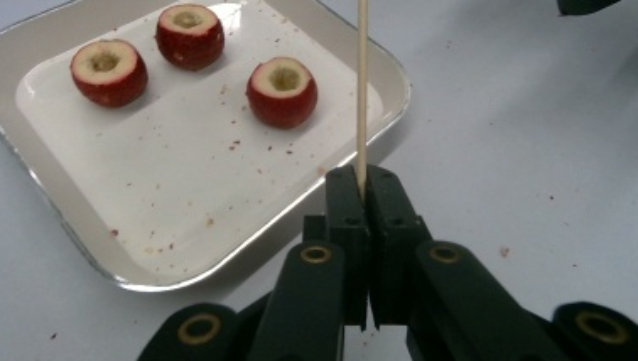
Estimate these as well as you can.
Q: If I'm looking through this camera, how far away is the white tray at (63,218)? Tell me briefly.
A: The distance between the lens and the white tray at (63,218) is 12.3 centimetres.
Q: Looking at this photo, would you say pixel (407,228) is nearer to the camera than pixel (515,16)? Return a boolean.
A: true
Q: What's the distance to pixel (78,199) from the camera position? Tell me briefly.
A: The distance between the lens and pixel (78,199) is 14.2 centimetres.
